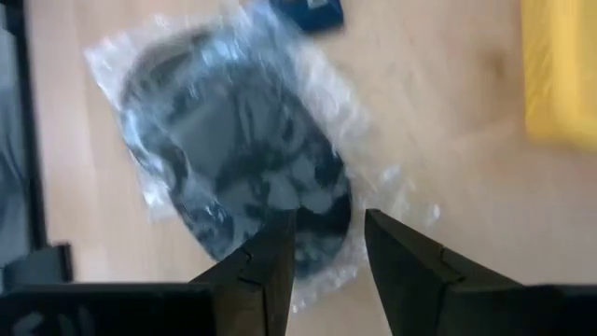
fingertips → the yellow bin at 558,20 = 9.7 cm
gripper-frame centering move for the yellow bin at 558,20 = right: 7.0 cm, up: 6.6 cm
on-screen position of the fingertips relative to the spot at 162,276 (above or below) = above
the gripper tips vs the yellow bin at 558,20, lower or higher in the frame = lower
